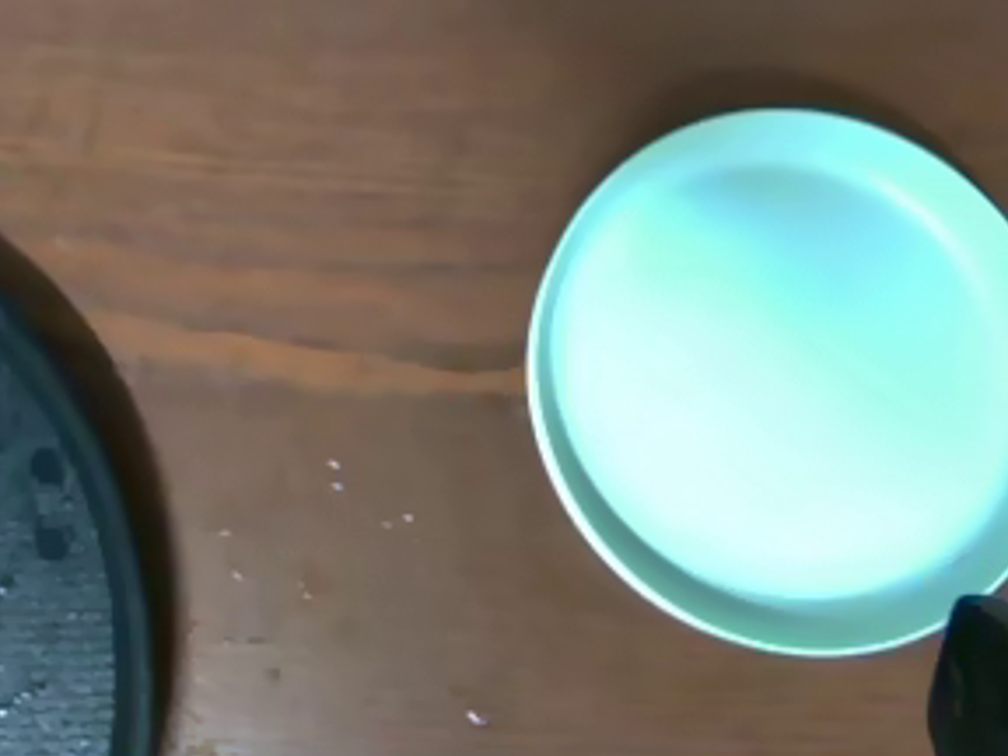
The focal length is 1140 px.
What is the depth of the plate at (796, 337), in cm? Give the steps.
Real size ≈ 19.3 cm
Opposite edges: (602, 185), (1000, 583)
Apparent size = √((1000 − 602)² + (583 − 185)²) = 563 px
Distance = focal length × real size ÷ apparent size = 1140 × 19.3 ÷ 563 = 39.1 cm
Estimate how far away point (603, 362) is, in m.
0.408
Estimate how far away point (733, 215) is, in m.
0.418
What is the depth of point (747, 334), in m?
0.411
